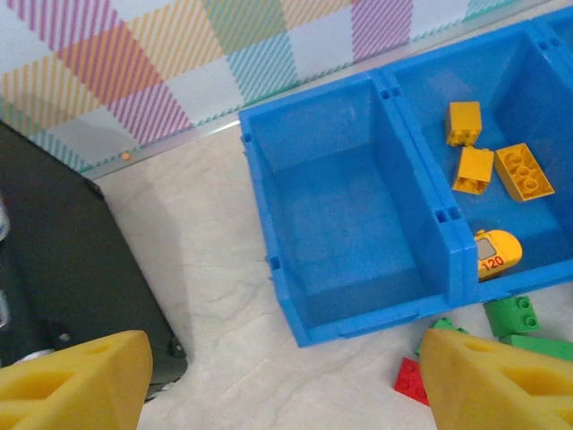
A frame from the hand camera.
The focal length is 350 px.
Input: Suppose a robot drags the square yellow brick at (464,116) a little to the left. Relative to the image, is that toward the centre or away from the centre?
a. toward the centre b. away from the centre
Output: a. toward the centre
Input: Which gripper side, left or right, should face away from the square yellow brick at (464,116) for a sideways push, as the camera sees it?
a. left b. right
Output: a. left
